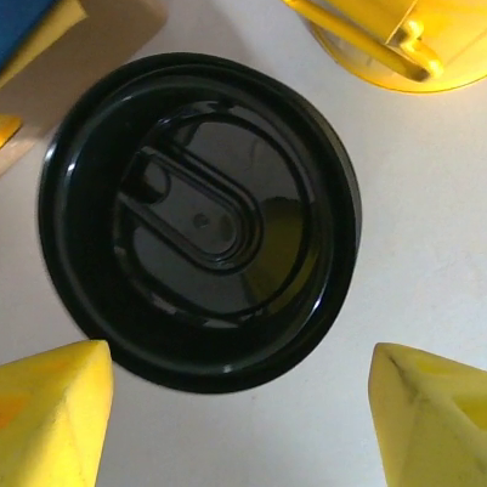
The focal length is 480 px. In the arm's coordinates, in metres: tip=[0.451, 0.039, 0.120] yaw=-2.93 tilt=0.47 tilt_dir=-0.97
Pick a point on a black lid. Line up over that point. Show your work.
Black lid: at (200, 220)
Spot straight below the gripper: (266, 311)
Error right in the image ≈ -0.020 m
Error up in the image ≈ 0.025 m
Image right, in the arm's axes = (cos(yaw), sin(yaw)) = (cos(-2.93), sin(-2.93)) = (-0.978, -0.210)
Image up, in the arm's axes = (-sin(yaw), cos(yaw)) = (0.210, -0.978)
Move = error right × image right + error up × image up = -0.020 × (-0.978, -0.210) + 0.025 × (0.210, -0.978) = (0.025, -0.020) m
New position = tip + move = (0.451, 0.039) + (0.025, -0.020) = (0.476, 0.019) m
Distance to move = √(0.025² + (-0.020)²) = 0.032 m
Lined up to begin with (within 0.02 m)? 0.032 ≥ 0.02, so no
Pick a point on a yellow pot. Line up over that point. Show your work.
Yellow pot: at (419, 13)
Spot straight below the gripper: (266, 311)
Error right in the image ≈ 0.033 m
Error up in the image ≈ 0.070 m
Image right, in the arm's axes = (cos(yaw), sin(yaw)) = (cos(-2.93), sin(-2.93)) = (-0.978, -0.210)
Image up, in the arm's axes = (-sin(yaw), cos(yaw)) = (0.210, -0.978)
Move = error right × image right + error up × image up = 0.033 × (-0.978, -0.210) + 0.070 × (0.210, -0.978) = (-0.018, -0.075) m
New position = tip + move = (0.451, 0.039) + (-0.018, -0.075) = (0.433, -0.036) m
Distance to move = √((-0.018)² + (-0.075)²) = 0.077 m
Lined up to begin with (within 0.02 m)? 0.077 ≥ 0.02, so no
